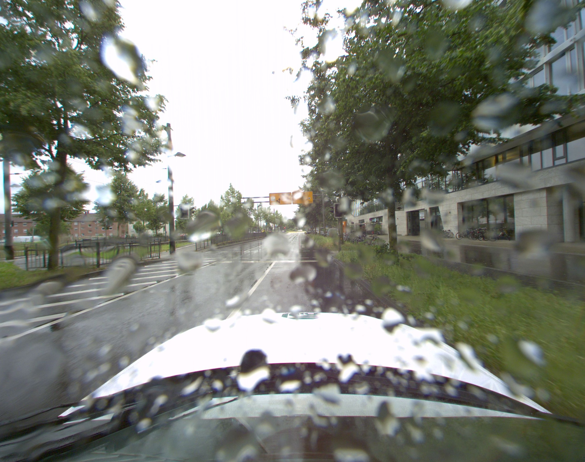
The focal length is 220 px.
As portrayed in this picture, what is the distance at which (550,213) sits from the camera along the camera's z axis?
14638 millimetres

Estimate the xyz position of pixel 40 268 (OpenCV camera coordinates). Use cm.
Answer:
(-1082, 164, 926)

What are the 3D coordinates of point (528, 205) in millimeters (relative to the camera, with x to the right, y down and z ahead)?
(16761, -1714, 15841)

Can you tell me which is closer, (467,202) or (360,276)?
(360,276)

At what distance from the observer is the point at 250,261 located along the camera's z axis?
428 inches

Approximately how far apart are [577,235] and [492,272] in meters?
15.0

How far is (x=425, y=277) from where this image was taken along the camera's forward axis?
4.79m

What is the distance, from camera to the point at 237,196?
90.5 ft

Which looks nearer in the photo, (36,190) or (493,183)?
(493,183)

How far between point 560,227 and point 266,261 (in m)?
19.6

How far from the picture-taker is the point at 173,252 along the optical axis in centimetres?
1461

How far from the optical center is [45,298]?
17.1 ft

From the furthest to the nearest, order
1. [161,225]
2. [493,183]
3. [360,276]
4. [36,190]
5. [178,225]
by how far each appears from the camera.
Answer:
[178,225] > [161,225] > [36,190] > [493,183] > [360,276]

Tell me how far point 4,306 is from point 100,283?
1.93 metres

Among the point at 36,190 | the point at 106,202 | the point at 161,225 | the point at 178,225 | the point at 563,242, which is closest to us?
the point at 563,242

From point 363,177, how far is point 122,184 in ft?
145

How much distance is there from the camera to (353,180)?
668 inches

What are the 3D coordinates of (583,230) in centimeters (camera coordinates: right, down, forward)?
(1919, 7, 1463)

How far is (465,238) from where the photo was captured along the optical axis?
20409 mm

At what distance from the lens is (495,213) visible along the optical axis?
19.2 meters

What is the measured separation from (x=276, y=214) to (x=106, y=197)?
155ft

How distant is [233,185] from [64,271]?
68.8 ft

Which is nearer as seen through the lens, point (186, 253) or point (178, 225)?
point (186, 253)
